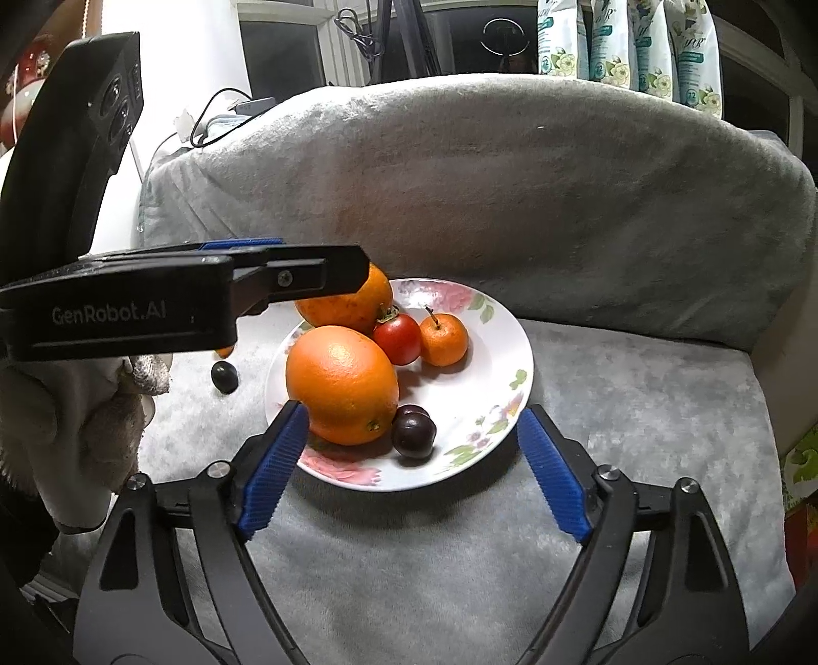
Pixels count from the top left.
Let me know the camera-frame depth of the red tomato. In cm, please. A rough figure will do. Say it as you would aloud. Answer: twenty centimetres
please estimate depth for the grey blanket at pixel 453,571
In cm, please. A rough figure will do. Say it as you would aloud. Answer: twelve centimetres
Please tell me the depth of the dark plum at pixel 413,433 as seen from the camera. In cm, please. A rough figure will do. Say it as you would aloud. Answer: fifteen centimetres
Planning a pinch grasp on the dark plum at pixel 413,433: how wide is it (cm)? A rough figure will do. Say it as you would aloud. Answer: two centimetres
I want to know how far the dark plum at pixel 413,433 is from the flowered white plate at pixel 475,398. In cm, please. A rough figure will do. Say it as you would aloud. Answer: six centimetres
